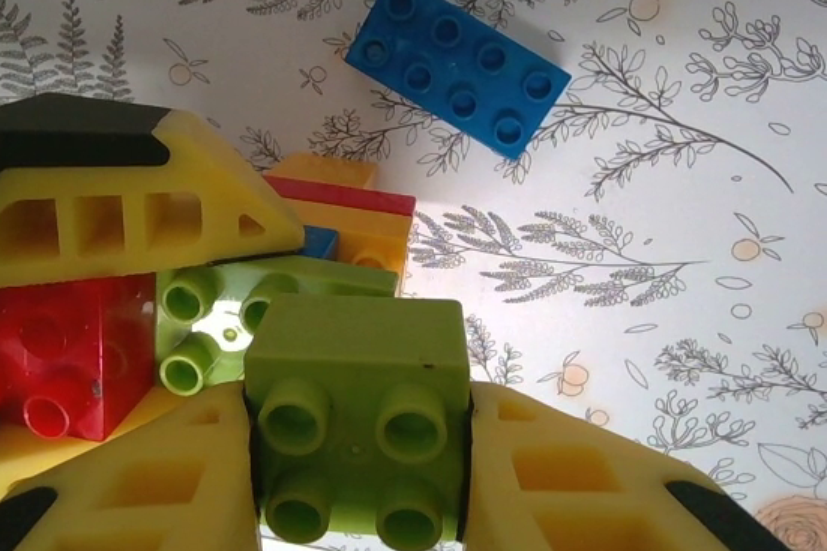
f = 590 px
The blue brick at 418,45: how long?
Estimated 6.3 cm.

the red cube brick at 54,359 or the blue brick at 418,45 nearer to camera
Should be the red cube brick.

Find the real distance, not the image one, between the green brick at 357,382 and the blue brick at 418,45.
roughly 12.3 cm

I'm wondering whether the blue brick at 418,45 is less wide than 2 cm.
no

